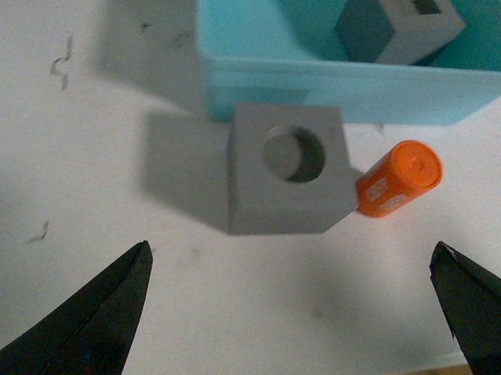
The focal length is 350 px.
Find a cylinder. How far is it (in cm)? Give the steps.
Location: (397, 178)
Endpoints: (382, 158), (409, 202)
Apparent span = √((409 − 382)² + (202 − 158)²) = 52 px
Actual span ≈ 4.4 cm
Depth = focal length × actual span / apparent span = 350 × 4.4 / 52 = 29.6 cm
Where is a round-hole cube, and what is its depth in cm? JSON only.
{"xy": [286, 169], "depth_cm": 27.0}
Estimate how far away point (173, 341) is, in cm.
27.1
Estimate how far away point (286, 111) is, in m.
0.28
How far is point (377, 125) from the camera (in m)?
0.39
